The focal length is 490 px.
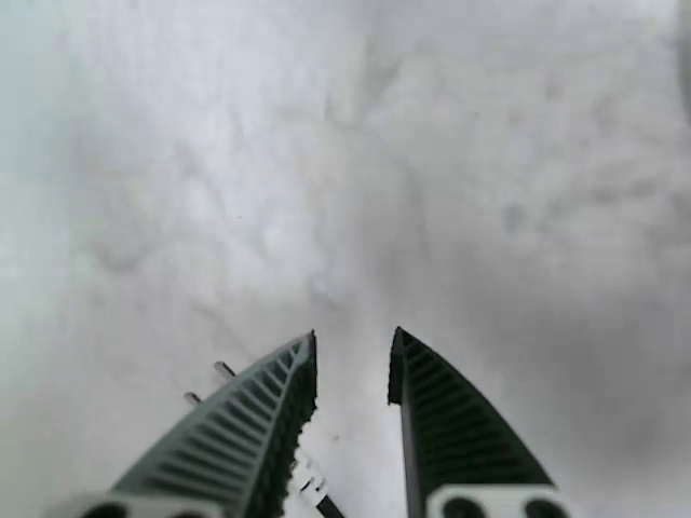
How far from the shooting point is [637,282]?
5.07 inches

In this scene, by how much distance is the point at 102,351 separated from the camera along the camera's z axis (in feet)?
0.508

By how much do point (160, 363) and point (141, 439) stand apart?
2.5cm

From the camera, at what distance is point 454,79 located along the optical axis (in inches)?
5.24

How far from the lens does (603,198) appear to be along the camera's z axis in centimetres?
12.9

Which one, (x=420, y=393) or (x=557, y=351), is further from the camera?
(x=557, y=351)

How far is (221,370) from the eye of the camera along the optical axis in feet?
0.487

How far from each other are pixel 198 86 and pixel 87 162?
0.042 metres

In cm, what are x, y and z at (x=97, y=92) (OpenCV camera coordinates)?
(-7.2, -4.9, 15.1)

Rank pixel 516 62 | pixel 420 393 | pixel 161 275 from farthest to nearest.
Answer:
1. pixel 161 275
2. pixel 516 62
3. pixel 420 393

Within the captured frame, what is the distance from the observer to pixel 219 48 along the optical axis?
0.471 ft

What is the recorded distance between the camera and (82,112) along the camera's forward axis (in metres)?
0.152

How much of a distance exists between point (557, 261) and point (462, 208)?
2.8 centimetres

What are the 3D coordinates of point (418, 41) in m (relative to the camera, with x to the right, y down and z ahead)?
(0.023, -0.057, 0.134)

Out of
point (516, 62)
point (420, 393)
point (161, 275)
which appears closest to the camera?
point (420, 393)

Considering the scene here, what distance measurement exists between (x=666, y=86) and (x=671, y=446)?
94mm

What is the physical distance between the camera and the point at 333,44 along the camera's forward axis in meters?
0.138

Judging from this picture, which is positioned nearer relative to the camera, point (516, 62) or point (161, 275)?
point (516, 62)

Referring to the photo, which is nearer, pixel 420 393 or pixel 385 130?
pixel 420 393

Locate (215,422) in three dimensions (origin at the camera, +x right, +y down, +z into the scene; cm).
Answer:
(-2.4, 3.3, 9.7)

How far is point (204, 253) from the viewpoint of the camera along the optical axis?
0.485 feet

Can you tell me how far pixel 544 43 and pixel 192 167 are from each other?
0.103m

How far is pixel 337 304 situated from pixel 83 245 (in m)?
0.082
